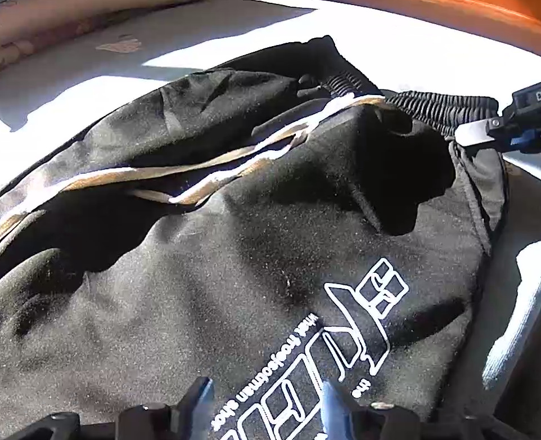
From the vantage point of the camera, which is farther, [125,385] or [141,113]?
[141,113]

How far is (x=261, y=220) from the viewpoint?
26.2 centimetres

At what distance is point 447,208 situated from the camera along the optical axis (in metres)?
0.28

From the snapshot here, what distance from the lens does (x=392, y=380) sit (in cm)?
18.4

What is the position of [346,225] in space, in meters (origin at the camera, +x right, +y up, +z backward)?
(0.049, -0.003, -0.269)

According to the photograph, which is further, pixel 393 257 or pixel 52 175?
pixel 52 175

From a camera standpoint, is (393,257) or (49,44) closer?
(393,257)

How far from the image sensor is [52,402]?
17.8 centimetres

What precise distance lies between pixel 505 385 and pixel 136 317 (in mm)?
204

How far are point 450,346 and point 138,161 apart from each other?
0.770ft

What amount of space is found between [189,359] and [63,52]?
2.741ft

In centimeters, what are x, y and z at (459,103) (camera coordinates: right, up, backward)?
(16.1, 10.6, -32.9)

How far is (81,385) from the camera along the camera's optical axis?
0.19m

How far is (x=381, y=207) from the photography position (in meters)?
0.28

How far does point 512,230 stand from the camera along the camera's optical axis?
276 millimetres

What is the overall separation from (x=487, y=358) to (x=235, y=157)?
0.21 meters

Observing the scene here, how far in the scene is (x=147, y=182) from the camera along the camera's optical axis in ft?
0.94

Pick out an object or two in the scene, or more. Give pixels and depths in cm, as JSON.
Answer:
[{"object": "white outline logo", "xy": [305, 387], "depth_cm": 18.6}, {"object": "black fabric trousers", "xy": [170, 269], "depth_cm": 23.7}]
